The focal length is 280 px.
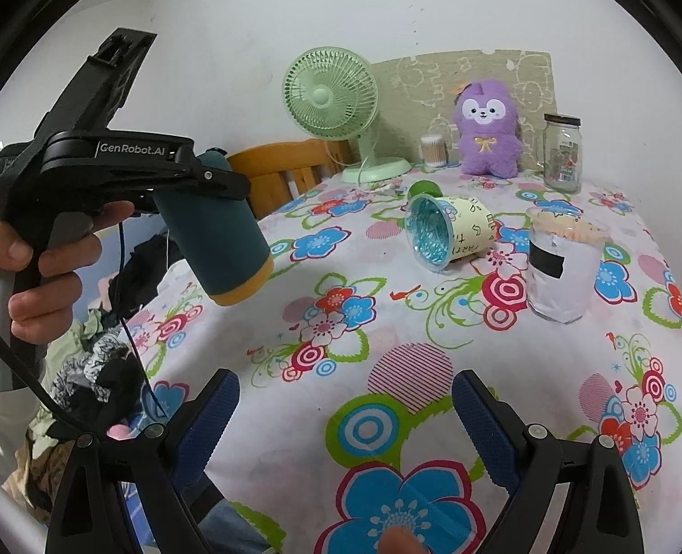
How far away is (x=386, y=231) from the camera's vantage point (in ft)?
1.20

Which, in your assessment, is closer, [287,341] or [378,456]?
[378,456]

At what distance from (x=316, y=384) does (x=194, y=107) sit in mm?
1360

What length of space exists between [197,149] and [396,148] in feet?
3.44

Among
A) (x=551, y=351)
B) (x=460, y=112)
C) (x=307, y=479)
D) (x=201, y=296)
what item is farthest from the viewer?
(x=460, y=112)

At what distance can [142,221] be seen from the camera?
1123 millimetres

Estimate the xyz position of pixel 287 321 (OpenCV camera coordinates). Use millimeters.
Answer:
(-51, 43, 263)

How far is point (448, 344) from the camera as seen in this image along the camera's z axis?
19.2 cm

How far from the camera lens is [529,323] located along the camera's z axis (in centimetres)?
18.2

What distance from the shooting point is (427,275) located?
26.7cm

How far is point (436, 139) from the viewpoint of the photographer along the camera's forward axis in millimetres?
559

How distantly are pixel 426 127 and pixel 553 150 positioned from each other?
330 millimetres

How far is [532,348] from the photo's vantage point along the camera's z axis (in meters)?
0.16

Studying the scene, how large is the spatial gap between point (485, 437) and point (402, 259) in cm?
24.0

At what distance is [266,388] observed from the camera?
201 millimetres

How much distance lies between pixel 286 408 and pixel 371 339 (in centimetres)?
8.6

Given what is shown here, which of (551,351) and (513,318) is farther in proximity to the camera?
(513,318)

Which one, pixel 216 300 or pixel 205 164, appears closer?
pixel 205 164

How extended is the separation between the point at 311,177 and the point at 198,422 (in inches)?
34.24

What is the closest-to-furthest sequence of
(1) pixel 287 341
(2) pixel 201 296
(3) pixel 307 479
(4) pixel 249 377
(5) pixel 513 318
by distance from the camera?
(3) pixel 307 479 → (5) pixel 513 318 → (4) pixel 249 377 → (1) pixel 287 341 → (2) pixel 201 296

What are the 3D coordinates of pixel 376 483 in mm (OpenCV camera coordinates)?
(19, 115, 123)

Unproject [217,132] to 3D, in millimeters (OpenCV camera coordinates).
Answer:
(-540, -643, 1018)

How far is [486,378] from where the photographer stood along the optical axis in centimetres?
15.9
